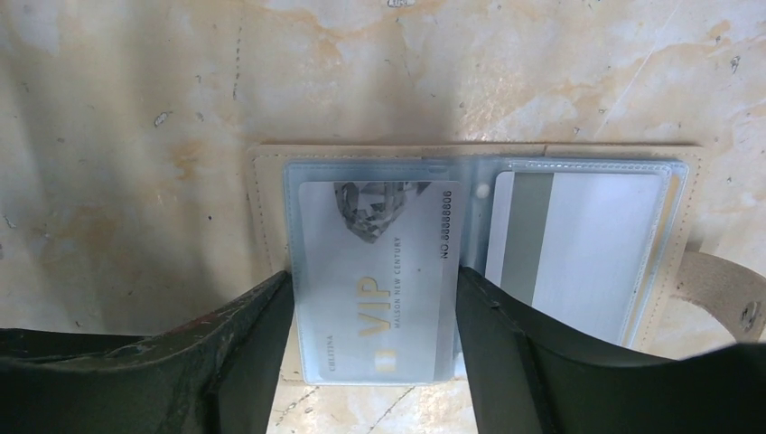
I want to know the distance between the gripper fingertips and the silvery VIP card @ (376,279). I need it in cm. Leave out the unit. 0.3
